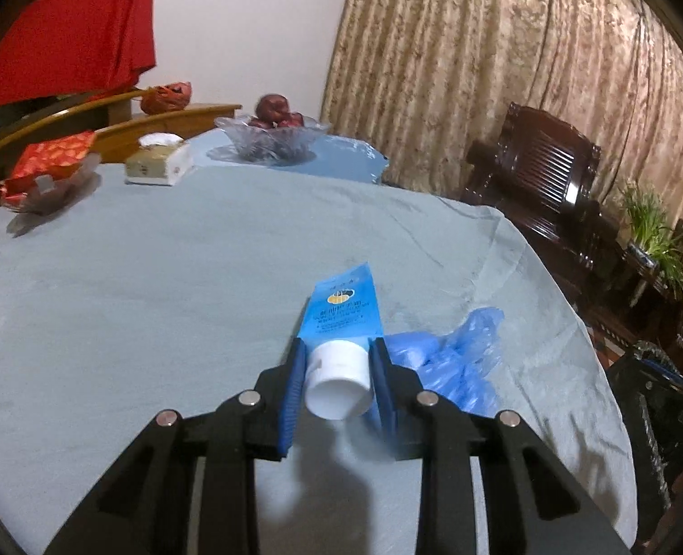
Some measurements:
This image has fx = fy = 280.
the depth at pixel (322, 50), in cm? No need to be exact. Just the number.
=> 183
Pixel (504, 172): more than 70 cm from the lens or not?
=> Yes.
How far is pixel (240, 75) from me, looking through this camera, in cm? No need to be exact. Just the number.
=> 143
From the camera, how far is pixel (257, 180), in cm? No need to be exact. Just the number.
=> 43
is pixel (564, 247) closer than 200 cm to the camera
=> Yes.
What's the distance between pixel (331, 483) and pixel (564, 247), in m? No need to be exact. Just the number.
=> 1.37
